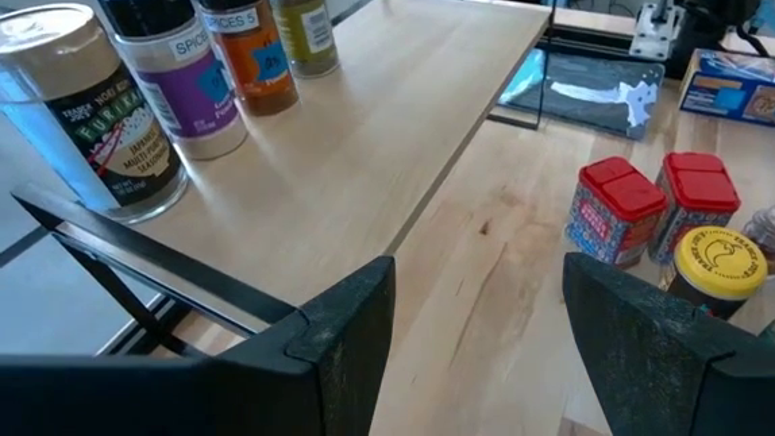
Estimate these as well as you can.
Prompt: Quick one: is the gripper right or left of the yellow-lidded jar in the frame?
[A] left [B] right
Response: [A] left

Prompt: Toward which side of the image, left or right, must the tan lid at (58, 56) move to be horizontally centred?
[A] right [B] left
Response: [A] right

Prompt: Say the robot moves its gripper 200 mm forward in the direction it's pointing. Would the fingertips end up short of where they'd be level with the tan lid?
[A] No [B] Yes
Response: [A] No

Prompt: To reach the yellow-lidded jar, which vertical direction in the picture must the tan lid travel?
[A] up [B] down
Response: [B] down

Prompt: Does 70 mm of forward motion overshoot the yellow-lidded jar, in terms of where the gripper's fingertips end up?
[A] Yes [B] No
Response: [B] No

